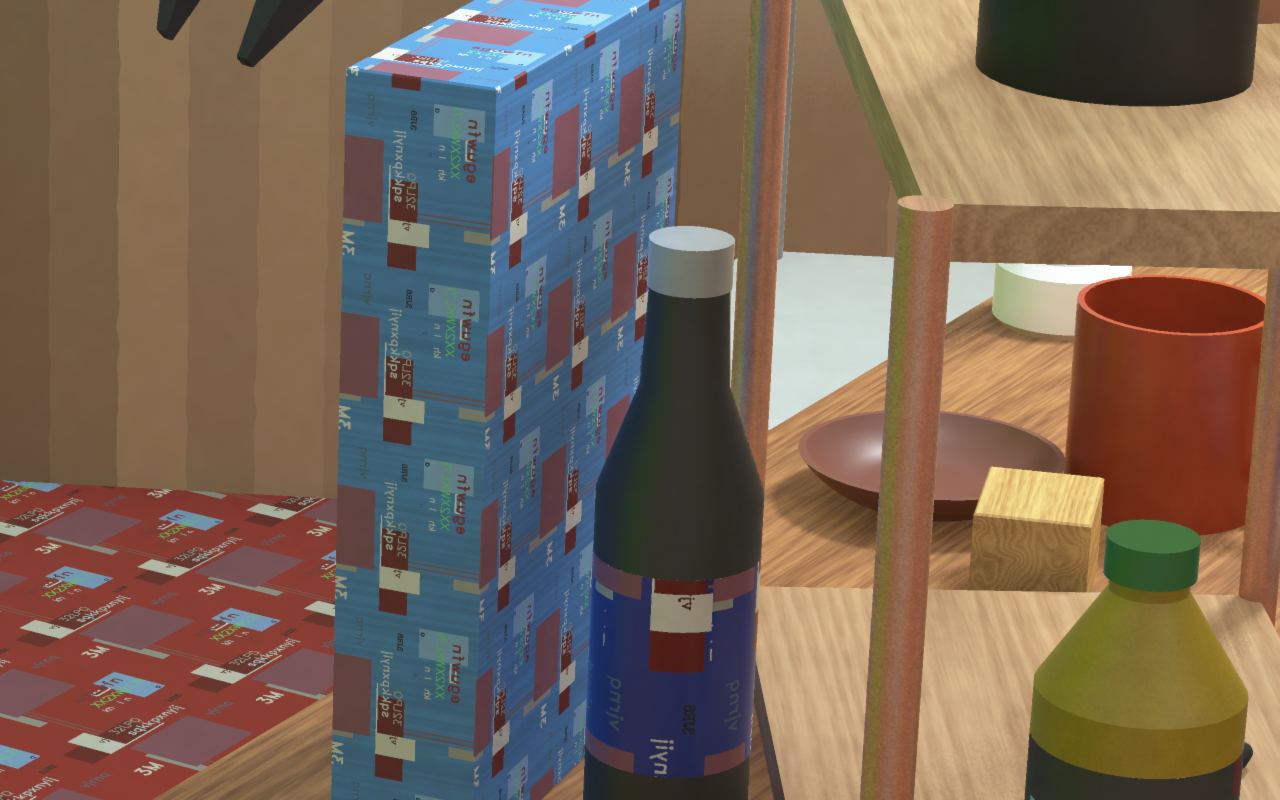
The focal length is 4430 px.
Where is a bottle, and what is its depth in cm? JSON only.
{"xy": [676, 552], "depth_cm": 154.6}
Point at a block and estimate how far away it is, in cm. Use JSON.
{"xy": [1036, 532], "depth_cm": 183.2}
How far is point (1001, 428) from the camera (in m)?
2.008
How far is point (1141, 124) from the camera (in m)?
1.347
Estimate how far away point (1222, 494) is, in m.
1.942
